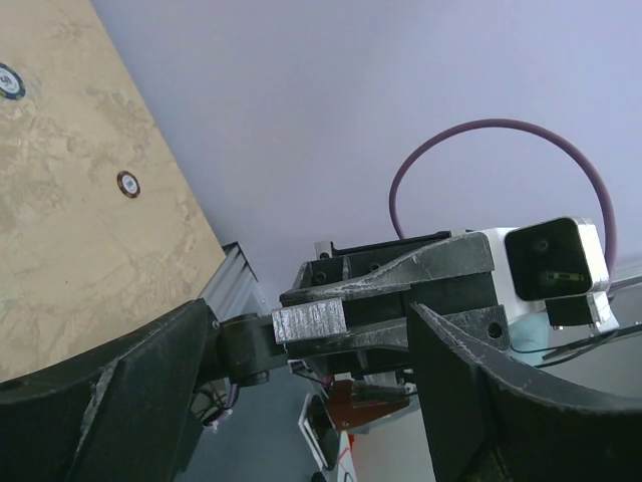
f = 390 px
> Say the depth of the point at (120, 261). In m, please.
0.495 m
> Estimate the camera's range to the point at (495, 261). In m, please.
0.226 m
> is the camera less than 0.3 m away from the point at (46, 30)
no
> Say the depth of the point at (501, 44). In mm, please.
596 mm
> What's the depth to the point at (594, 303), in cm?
20.0 cm
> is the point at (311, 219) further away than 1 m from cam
no
